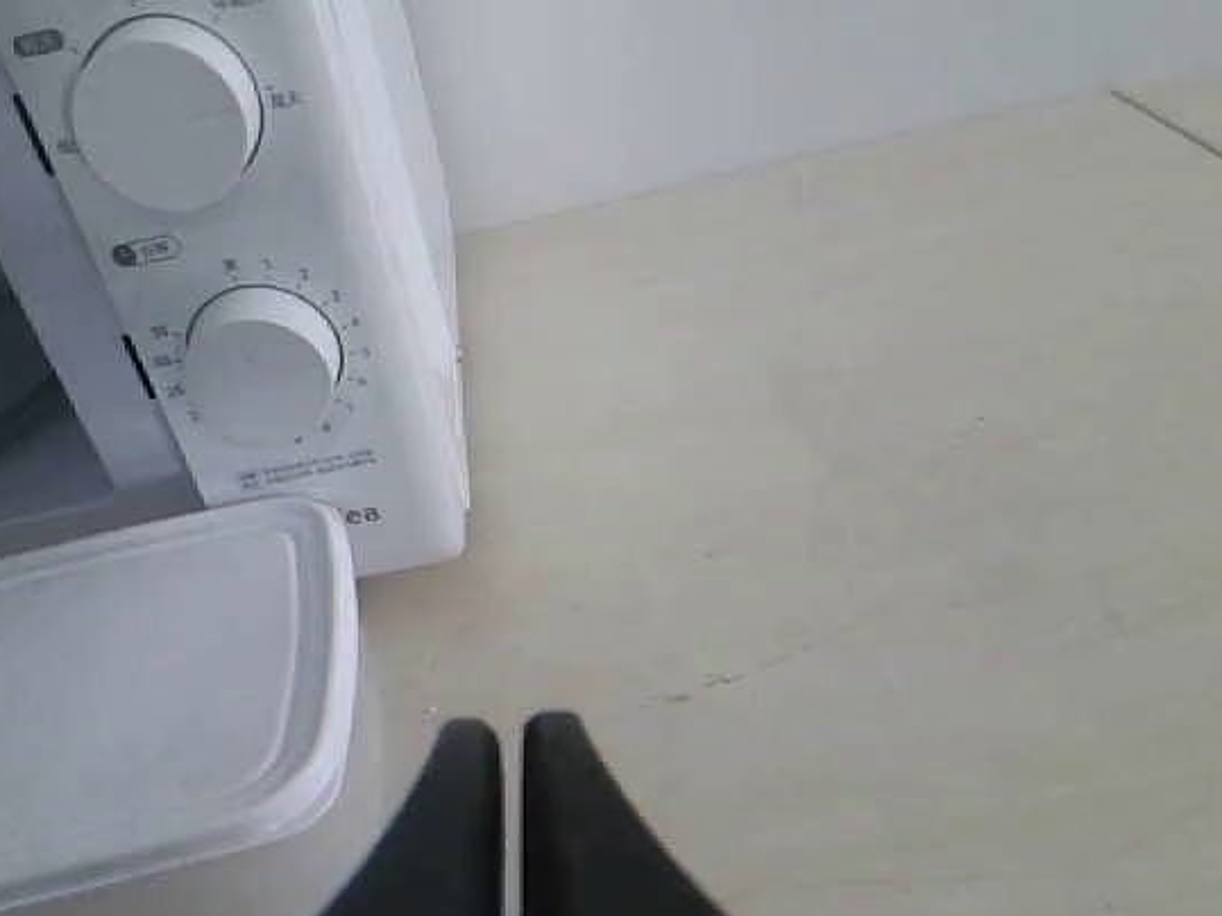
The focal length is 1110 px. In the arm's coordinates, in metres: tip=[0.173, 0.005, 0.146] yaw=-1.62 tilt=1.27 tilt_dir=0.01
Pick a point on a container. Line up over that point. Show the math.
Container: pixel (57, 726)
Going straight down, the gripper lands: below the picture
Error right in the picture ~ -0.146 m
Error up in the picture ~ 0.131 m
Picture right, in the arm's axes = (cos(yaw), sin(yaw)) = (cos(-1.62), sin(-1.62)) = (-0.049, -0.999)
Picture up, in the arm's axes = (-sin(yaw), cos(yaw)) = (0.999, -0.049)
Move = error right * picture right + error up * picture up = -0.146 * (-0.049, -0.999) + 0.131 * (0.999, -0.049) = (0.138, 0.139) m
Goal = tip + move = (0.173, 0.005) + (0.138, 0.139) = (0.311, 0.144) m
Distance to move = sqrt(0.138**2 + 0.139**2) = 0.196 m
Already lined up (within 0.02 m)? 0.196 >= 0.02, so no
